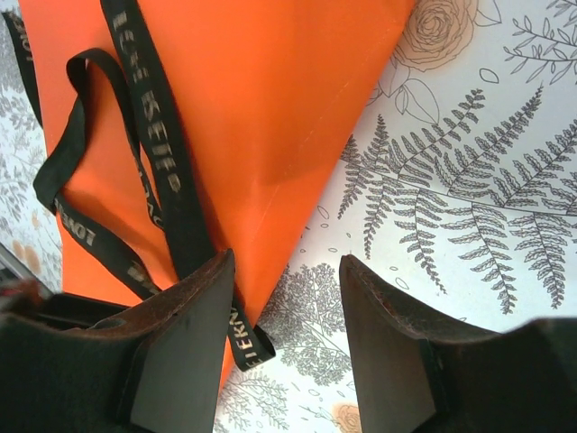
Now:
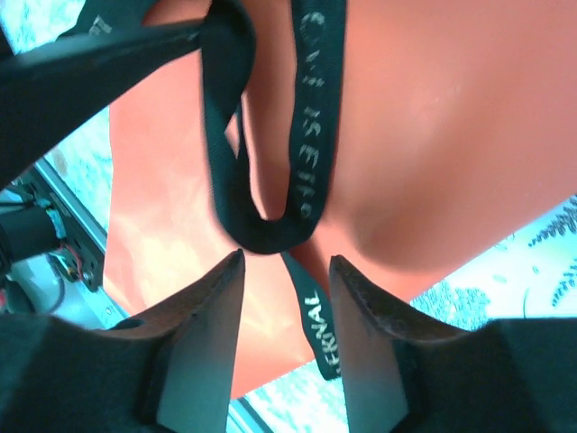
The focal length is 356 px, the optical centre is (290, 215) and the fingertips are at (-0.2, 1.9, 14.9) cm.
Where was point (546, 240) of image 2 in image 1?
[345, 211]
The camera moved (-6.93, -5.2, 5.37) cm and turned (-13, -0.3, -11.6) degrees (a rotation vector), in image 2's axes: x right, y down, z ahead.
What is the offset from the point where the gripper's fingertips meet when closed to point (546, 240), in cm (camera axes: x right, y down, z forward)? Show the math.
Same point in image 1: (345, 211)
Lens distortion: small
With the camera's turn undone = (345, 211) rotated by (13, 0.3, 11.6) degrees = (356, 141)
Shift in x = 356 - 546 = -190 px
Pixels from centre = 356 - 290 = 66 px
Depth = (focal length × move right - pixels from centre × move ahead) / shift = (356 × (-6.93) - 66 × 5.37) / (-190) = (-2467.08 - 354.42) / (-190) = -2821.5 / (-190) = 14.8 cm
Right of the camera ≈ 10.8 cm
Down from the camera ≈ 1.1 cm
From the fingertips = (right, down, depth) - fingertips = (10.8, 1.1, 14.8) - (-0.2, 1.9, 14.9) = (11.0, -0.8, -0.1) cm
Between the fingers? no
